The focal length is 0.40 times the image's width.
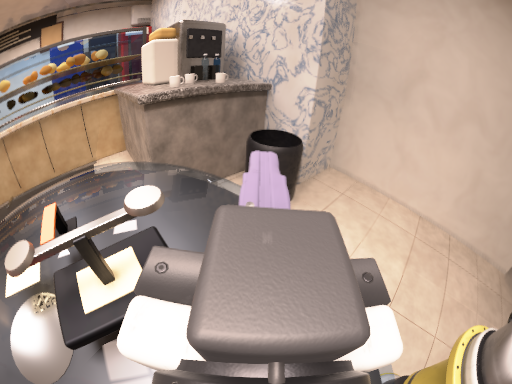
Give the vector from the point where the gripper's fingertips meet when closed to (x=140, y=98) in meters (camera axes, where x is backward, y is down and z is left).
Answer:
(-0.942, -0.591, 0.767)

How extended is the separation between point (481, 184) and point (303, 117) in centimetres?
197.3

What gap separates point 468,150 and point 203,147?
2543 millimetres

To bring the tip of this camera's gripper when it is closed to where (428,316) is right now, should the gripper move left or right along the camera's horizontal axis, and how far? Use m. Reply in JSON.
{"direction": "right", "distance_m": 1.178}

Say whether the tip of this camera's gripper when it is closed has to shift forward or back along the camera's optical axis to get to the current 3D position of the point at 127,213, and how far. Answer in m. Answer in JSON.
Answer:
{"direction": "forward", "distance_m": 0.093}

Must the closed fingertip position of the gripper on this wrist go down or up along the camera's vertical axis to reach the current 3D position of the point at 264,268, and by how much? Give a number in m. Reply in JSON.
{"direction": "down", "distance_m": 0.040}

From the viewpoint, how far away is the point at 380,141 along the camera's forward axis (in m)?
1.90

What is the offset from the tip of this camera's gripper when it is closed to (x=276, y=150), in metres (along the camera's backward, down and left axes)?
(-1.305, -0.277, -0.143)

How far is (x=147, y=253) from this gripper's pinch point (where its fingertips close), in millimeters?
319

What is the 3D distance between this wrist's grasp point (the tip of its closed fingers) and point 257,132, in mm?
1701

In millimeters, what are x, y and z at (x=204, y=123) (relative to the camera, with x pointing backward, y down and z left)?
(-1622, -574, 432)

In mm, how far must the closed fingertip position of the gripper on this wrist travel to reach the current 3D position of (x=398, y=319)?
1426

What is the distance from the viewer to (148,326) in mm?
40

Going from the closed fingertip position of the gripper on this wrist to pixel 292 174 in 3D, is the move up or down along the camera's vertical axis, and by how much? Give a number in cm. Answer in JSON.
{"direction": "up", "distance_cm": 11.5}

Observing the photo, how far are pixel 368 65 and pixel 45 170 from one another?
13.731 feet

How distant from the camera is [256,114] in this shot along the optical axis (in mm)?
1977

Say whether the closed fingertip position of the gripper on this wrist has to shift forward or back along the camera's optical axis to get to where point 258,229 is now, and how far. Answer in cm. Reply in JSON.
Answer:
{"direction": "back", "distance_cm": 12.2}

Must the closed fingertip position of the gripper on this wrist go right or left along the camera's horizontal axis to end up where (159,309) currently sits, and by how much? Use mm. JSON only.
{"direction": "left", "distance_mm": 32}

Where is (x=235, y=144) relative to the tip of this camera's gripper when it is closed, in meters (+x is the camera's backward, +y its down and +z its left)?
(-1.815, -0.442, 0.208)

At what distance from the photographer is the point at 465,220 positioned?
1343 millimetres
